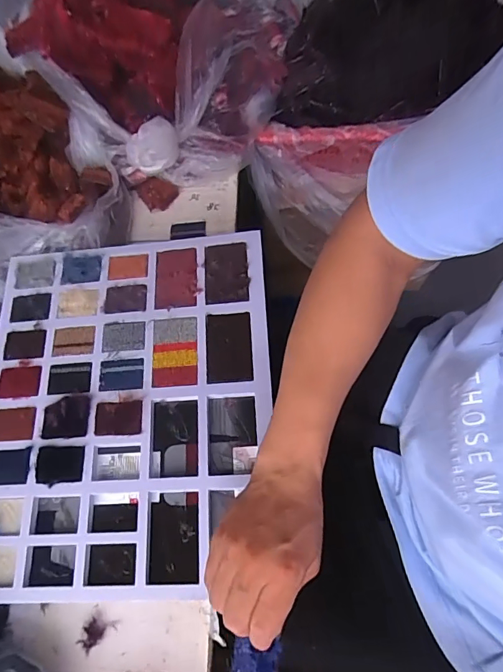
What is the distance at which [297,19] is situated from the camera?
773 mm

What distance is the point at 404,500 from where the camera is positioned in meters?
0.41

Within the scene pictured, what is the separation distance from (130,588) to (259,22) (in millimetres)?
817

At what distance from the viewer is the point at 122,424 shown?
49.0 cm

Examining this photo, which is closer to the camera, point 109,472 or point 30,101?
point 109,472

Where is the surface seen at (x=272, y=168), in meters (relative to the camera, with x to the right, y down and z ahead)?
(0.032, -0.289, 0.799)

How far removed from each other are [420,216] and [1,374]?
1.618 feet

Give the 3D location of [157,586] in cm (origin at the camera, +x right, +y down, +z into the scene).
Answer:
(-9.5, 25.0, 41.7)

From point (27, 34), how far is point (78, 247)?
1.041 feet

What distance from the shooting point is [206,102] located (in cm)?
67.0

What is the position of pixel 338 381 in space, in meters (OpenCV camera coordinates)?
(0.074, 0.042, 0.393)

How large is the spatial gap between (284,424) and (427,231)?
190 millimetres

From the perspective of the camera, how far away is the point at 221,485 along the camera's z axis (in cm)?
46.3

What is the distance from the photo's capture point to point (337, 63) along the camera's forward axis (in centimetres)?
74.7

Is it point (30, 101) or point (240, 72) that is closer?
point (30, 101)

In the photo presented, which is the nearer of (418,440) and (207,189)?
(418,440)

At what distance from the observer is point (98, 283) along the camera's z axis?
575mm

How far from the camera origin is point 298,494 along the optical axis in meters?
0.36

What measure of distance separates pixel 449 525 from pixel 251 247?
385mm

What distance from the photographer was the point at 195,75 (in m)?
0.67

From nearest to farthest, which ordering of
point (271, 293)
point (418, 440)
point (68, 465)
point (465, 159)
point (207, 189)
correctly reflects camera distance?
point (465, 159), point (418, 440), point (68, 465), point (207, 189), point (271, 293)

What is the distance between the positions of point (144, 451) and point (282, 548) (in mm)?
218

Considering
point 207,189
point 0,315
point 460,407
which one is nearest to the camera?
point 460,407
